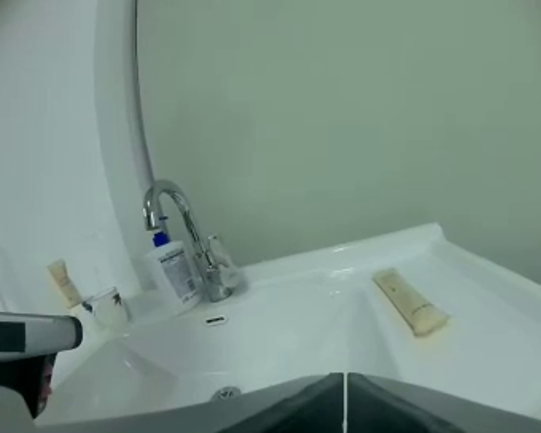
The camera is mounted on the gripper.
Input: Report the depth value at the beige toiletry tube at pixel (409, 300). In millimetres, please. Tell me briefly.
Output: The beige toiletry tube at pixel (409, 300) is at a depth of 278 millimetres.
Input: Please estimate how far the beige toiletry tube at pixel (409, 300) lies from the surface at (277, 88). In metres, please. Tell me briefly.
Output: The beige toiletry tube at pixel (409, 300) and the surface at (277, 88) are 0.605 metres apart.
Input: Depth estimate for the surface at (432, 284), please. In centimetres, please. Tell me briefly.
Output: Along the camera's viewing axis, the surface at (432, 284) is 30.8 centimetres out.
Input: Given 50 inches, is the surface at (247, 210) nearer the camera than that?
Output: yes
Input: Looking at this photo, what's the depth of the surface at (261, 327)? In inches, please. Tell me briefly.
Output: Relative to the camera, the surface at (261, 327) sits at a depth of 17.5 inches.
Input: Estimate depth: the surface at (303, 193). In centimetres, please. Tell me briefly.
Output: The surface at (303, 193) has a depth from the camera of 64.4 centimetres.
